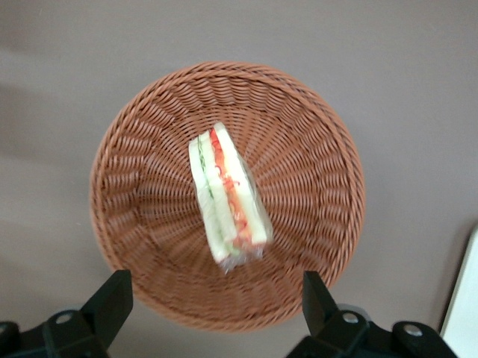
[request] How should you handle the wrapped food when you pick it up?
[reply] Grip it gently so that it isn't squashed and its wrapper doesn't tear.
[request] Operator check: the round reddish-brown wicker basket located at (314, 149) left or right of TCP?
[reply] right
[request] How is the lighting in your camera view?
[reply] The lighting is soft and fairly even, with only faint shadows on the surface.
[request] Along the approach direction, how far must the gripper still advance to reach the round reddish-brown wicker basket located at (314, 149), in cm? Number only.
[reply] 18.6
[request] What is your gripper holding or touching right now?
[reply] My gripper is open and isn't holding anything.
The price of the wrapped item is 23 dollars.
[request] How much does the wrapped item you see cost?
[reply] 23 dollars
